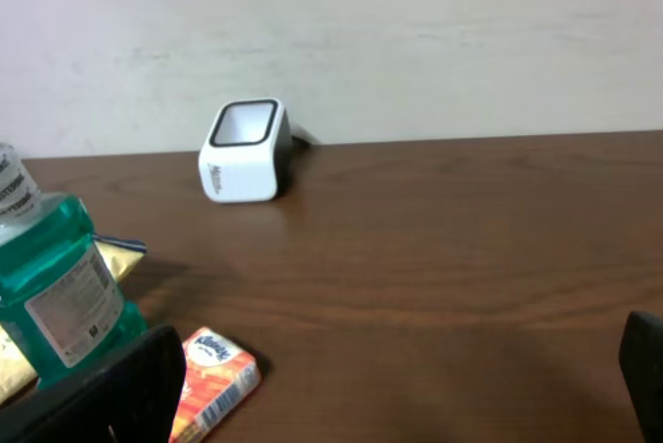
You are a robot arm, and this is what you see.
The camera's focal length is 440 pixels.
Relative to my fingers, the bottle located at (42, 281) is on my left.
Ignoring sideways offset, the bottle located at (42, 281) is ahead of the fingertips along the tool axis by 5.1 inches.
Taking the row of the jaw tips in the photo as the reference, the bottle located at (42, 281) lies above it.
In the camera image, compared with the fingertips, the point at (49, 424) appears lower.
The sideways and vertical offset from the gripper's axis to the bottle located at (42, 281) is 7.9 inches to the left and 2.8 inches down.
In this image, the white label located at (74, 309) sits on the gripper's left.
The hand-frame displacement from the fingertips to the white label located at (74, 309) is 7.7 inches to the left, 3.9 inches down and 5.4 inches forward.
